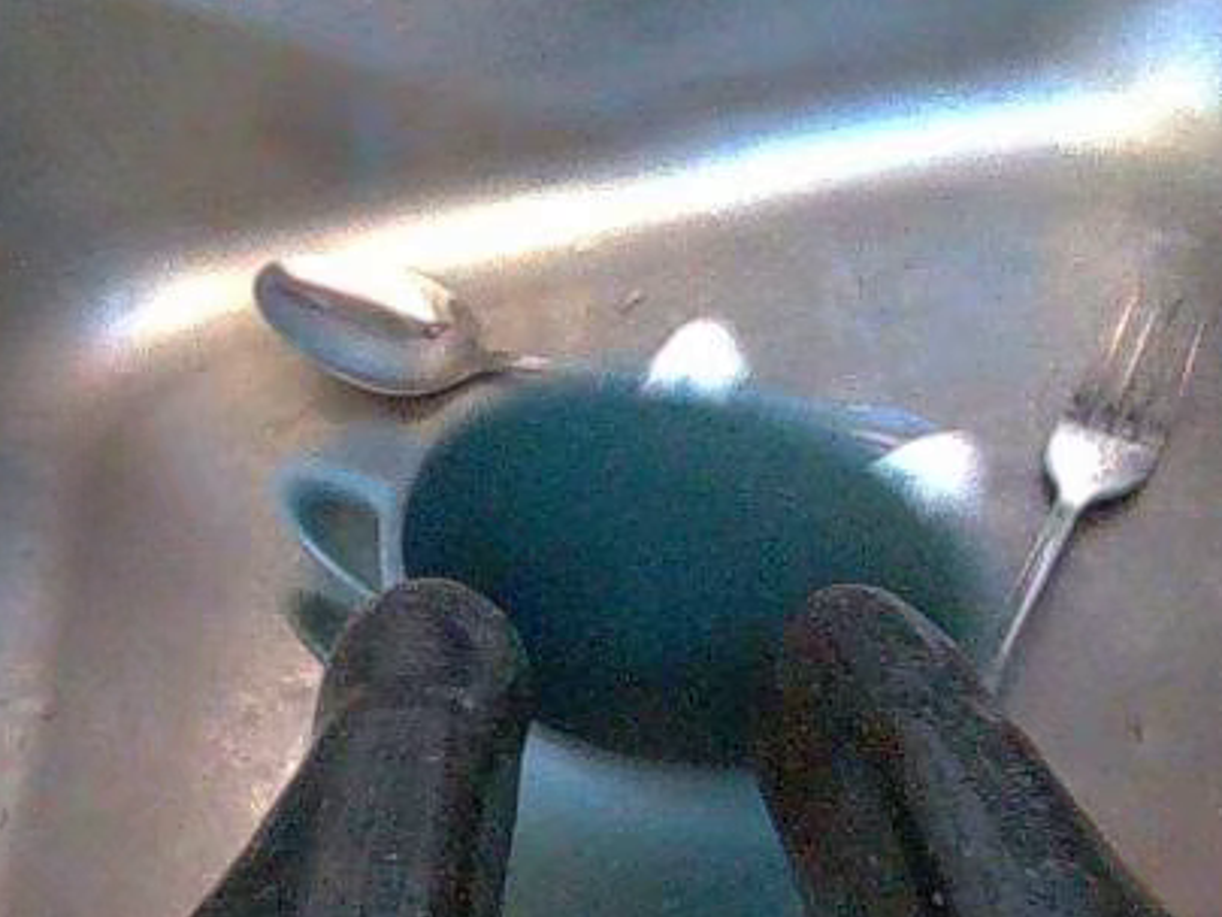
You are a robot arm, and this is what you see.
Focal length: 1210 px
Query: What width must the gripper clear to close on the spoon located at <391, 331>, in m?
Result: 0.034 m
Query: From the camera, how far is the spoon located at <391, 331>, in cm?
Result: 33.2 cm
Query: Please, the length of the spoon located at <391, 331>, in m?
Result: 0.083 m
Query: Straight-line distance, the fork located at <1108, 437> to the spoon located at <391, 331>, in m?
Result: 0.183 m
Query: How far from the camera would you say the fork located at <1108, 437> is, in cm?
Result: 27.2 cm
